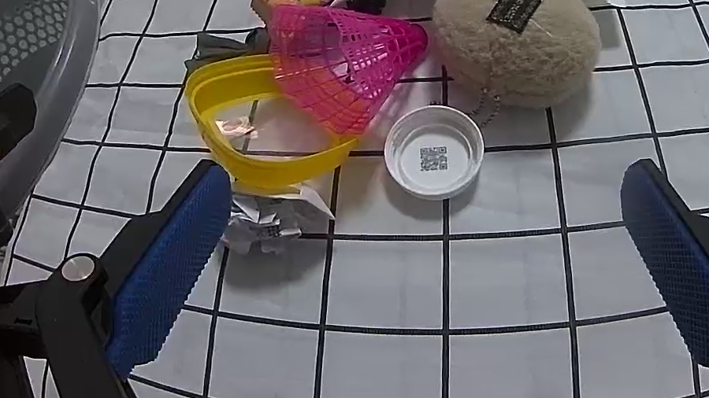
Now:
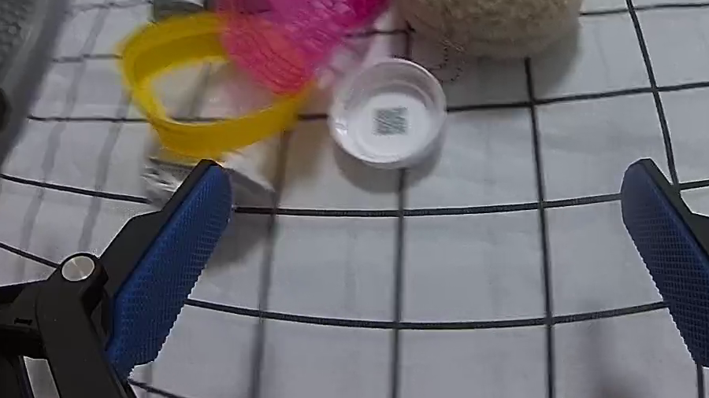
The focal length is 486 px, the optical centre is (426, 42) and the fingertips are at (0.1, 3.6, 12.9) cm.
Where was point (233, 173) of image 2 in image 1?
[304, 202]
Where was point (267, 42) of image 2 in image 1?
[319, 85]
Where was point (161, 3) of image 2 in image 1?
[203, 39]
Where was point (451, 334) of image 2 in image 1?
[490, 338]
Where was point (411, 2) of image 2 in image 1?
[457, 59]
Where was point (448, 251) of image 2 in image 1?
[487, 269]
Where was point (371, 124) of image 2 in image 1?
[417, 161]
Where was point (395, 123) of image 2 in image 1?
[438, 160]
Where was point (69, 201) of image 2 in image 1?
[109, 224]
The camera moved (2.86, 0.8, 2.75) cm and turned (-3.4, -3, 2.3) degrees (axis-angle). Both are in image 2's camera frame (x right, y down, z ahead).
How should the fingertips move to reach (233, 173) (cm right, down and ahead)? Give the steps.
Match in image 1: (304, 202)
Lens distortion: large, but it mostly cancels out here
Corrected for the turn = (304, 202) rotated by (3.4, 3, -2.3) degrees = (338, 173)
Shift in x = 338 − 233 = 105 px
Pixels from centre = 338 − 426 = -88 px
Depth = (focal length × move right − pixels from centre × move ahead) ÷ shift = (486 × 2.86 − (-88) × 2.75) ÷ 105 = (1389.96 − (-242)) ÷ 105 = 1631.96 ÷ 105 = 15.5 cm
Right of the camera ≈ -6.7 cm
Down from the camera ≈ 4.6 cm
From the fingertips = (right, down, depth) − fingertips = (-6.7, 4.6, 15.5) − (0.1, 3.6, 12.9) = (-6.8, 1.0, 2.6) cm
Would closing now pinch that exact spot? no
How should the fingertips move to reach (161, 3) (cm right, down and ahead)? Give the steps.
Match in image 1: (203, 39)
Lens distortion: too large to triangulate
Depth ≈ 21.7 cm
Right of the camera ≈ -13.3 cm
Down from the camera ≈ -2.0 cm
From the fingertips = (right, down, depth) − fingertips = (-13.3, -2.0, 21.7) − (0.1, 3.6, 12.9) = (-13.4, -5.6, 8.8) cm
Would closing now pinch that exact spot? no
